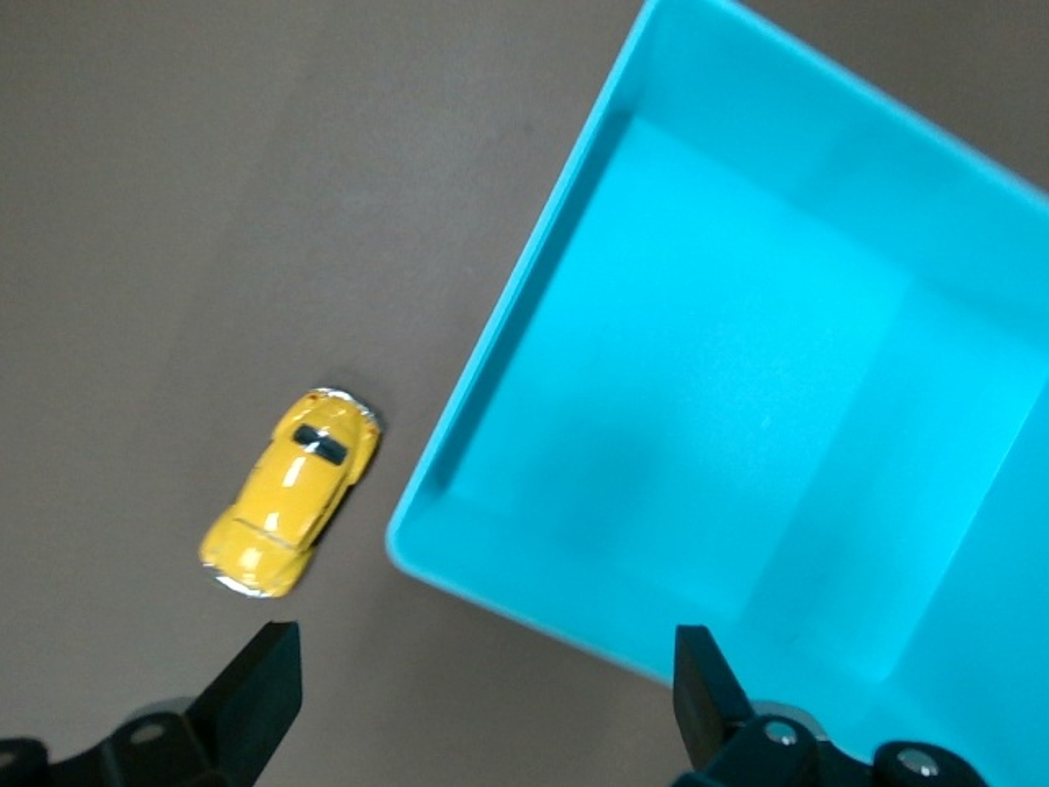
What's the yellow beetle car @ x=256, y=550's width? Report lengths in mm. About 42 mm.
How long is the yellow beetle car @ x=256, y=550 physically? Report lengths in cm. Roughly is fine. About 11 cm.
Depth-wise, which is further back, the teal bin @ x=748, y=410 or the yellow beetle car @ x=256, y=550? The teal bin.
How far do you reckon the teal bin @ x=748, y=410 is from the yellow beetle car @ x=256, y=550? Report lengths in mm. About 260 mm.
